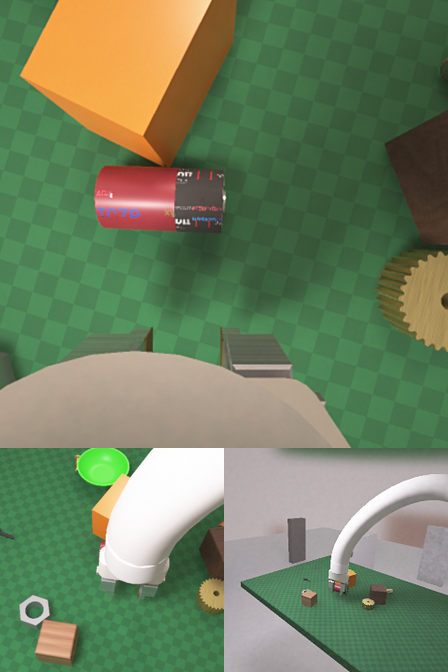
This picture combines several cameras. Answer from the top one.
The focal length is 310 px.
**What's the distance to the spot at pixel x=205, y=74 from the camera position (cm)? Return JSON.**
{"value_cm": 15.6}

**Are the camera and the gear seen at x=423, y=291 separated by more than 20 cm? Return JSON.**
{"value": false}

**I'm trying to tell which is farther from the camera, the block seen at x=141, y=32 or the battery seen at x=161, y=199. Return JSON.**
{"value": "battery"}

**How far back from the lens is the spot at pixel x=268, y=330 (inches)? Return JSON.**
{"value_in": 6.9}

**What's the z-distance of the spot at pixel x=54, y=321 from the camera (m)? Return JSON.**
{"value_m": 0.172}

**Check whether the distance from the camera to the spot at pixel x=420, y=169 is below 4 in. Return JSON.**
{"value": false}

